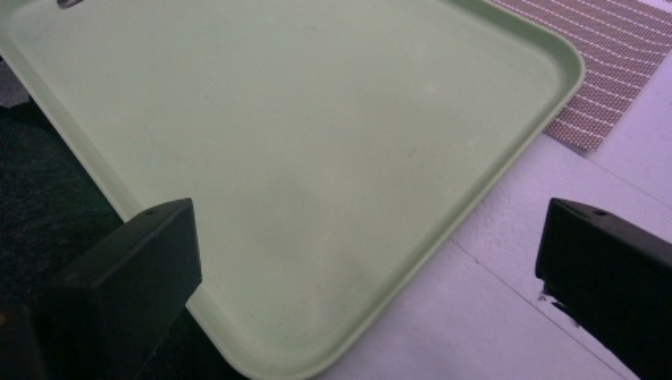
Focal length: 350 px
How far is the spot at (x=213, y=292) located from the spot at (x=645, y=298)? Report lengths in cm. 16.2cm.
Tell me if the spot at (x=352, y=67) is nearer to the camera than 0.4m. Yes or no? Yes.
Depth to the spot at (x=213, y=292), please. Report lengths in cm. 17.0cm.
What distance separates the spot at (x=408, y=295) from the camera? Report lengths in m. 0.166m.
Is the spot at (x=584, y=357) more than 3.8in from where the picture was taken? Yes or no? Yes.
